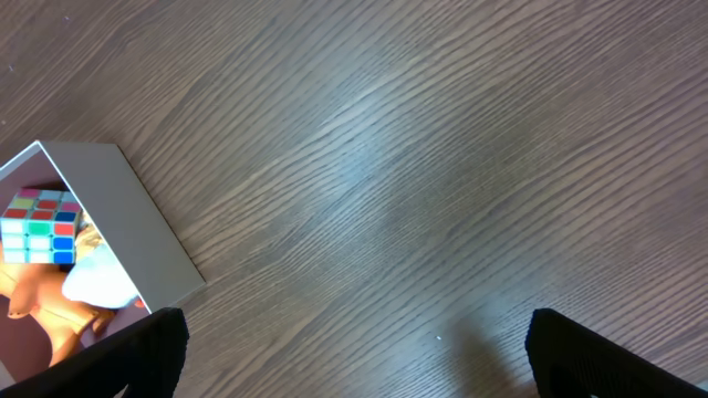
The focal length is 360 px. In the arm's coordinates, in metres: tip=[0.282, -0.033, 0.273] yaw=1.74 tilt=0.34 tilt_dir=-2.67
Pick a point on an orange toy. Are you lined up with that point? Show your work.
Orange toy: pixel (30, 281)
Where the gripper would land: (381, 202)
Offset right in the picture ≈ -0.354 m
Offset up in the picture ≈ -0.082 m
Picture right, in the arm's axes = (cos(yaw), sin(yaw)) = (cos(1.74), sin(1.74)) = (-0.168, 0.986)
Picture up, in the arm's axes = (-sin(yaw), cos(yaw)) = (-0.986, -0.168)
Move = offset right × picture right + offset up × picture up = -0.354 × (-0.168, 0.986) + (-0.082) × (-0.986, -0.168) = (0.140, -0.335) m
Target = tip + move = (0.282, -0.033) + (0.140, -0.335) = (0.422, -0.368) m
Length of the move = √(0.140² + (-0.335)²) = 0.363 m
Lined up (within 0.02 m)? 0.363 ≥ 0.02, so no
